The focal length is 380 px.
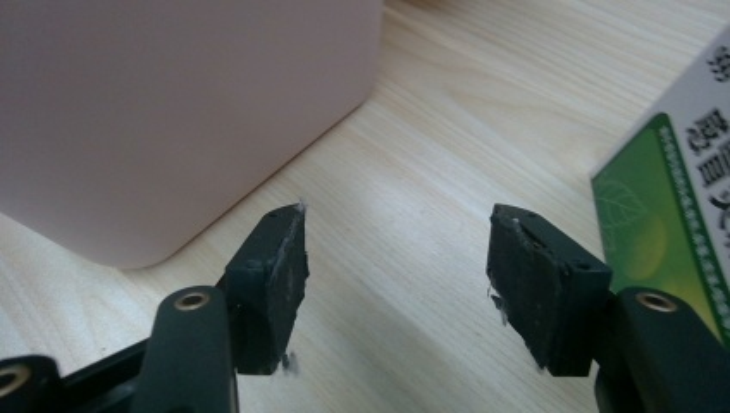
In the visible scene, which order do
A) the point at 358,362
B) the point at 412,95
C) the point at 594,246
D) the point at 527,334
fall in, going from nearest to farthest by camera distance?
the point at 527,334 < the point at 358,362 < the point at 594,246 < the point at 412,95

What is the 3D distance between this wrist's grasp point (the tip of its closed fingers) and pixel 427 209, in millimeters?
48

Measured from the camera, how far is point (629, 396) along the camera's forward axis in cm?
6.1

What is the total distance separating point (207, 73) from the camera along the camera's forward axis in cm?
10.5

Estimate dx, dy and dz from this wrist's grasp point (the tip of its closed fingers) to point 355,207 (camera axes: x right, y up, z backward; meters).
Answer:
(-0.013, 0.006, -0.045)

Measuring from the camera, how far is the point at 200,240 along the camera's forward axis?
0.148m

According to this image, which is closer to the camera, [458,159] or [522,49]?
[458,159]

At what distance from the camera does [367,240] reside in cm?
15.0

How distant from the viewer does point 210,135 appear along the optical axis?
0.394 feet

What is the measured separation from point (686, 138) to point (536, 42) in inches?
4.88

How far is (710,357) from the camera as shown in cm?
5.4

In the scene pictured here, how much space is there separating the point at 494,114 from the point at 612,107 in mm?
62

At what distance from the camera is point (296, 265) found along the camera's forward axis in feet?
0.294

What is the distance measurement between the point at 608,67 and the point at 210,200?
215 millimetres

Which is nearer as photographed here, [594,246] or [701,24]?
[594,246]

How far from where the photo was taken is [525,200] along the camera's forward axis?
0.527 feet

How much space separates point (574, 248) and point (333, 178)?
0.107 m

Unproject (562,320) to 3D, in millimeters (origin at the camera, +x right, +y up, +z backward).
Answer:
(37, -22, -70)

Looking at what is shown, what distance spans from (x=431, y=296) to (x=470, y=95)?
0.355ft

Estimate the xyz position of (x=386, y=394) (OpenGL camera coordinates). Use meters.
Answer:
(0.007, -0.062, -0.122)

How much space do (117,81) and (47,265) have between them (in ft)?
0.321

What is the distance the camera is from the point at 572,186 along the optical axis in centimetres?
16.4

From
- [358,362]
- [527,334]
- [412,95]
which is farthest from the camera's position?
[412,95]

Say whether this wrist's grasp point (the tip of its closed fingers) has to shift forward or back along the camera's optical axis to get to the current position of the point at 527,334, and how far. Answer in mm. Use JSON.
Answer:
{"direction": "back", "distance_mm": 31}

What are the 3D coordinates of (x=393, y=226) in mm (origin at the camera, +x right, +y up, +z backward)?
(12, -8, -153)

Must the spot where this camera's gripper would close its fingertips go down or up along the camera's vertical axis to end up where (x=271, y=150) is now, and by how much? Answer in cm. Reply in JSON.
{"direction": "up", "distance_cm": 2.9}

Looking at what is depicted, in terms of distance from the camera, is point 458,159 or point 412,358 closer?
point 412,358
